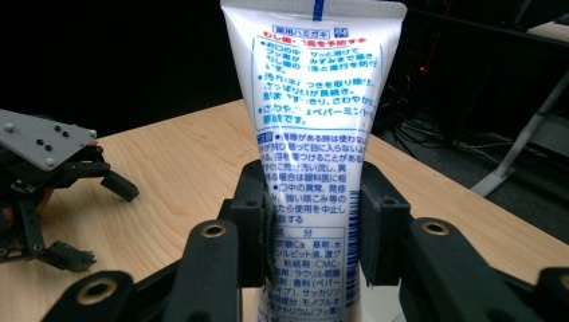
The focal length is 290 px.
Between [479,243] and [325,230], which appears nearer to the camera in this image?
[325,230]

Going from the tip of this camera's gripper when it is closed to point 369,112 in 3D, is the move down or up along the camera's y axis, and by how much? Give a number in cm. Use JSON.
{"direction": "up", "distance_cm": 2.1}

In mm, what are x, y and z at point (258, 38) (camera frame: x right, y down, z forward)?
(-7, -36, 85)

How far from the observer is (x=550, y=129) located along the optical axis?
132.1 cm

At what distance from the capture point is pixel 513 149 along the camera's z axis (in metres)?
1.433

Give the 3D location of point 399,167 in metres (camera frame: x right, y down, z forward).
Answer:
(0.178, 0.010, 0.451)

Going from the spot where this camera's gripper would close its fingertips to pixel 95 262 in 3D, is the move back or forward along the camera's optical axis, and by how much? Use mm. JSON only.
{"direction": "forward", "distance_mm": 169}

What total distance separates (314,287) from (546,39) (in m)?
1.173

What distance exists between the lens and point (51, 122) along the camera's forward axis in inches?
9.87

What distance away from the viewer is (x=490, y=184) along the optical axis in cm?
145.7

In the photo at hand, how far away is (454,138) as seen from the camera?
175.3 centimetres

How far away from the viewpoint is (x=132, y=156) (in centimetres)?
42.0

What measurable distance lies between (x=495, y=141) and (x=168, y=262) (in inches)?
82.03

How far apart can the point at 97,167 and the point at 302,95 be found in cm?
32.0

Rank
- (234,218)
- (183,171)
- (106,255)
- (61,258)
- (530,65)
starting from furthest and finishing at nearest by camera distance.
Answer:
(530,65) → (183,171) → (106,255) → (61,258) → (234,218)

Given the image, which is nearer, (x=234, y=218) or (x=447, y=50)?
(x=234, y=218)

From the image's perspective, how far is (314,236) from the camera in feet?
0.266

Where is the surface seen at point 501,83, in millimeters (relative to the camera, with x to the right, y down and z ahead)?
(1286, -456, 1713)

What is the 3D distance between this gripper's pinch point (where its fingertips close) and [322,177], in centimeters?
3.1

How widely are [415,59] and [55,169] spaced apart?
1.922 metres

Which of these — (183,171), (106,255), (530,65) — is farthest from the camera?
(530,65)

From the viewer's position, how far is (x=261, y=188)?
0.081m

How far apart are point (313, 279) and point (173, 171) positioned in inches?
14.13

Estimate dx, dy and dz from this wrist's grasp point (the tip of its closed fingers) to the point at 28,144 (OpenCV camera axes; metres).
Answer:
(-0.212, -0.020, 0.118)

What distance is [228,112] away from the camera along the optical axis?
0.542 meters

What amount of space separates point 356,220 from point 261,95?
0.148 ft

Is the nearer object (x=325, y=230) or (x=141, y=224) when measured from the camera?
(x=325, y=230)
